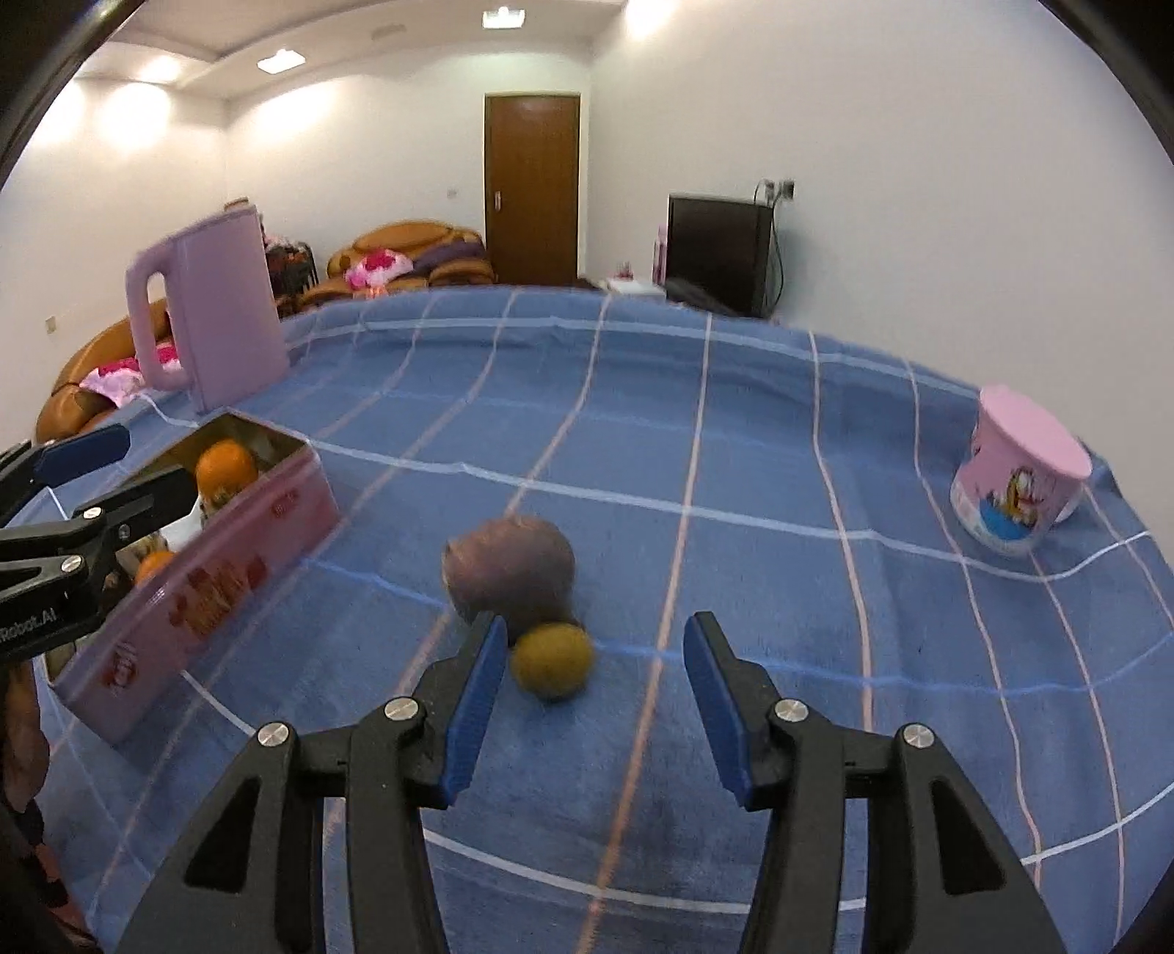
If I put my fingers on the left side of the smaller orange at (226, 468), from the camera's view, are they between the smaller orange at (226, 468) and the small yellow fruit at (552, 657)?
No.
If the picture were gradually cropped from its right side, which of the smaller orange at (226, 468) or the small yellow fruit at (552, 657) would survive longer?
The smaller orange.
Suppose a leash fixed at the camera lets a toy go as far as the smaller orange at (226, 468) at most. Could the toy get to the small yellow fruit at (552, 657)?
Yes.
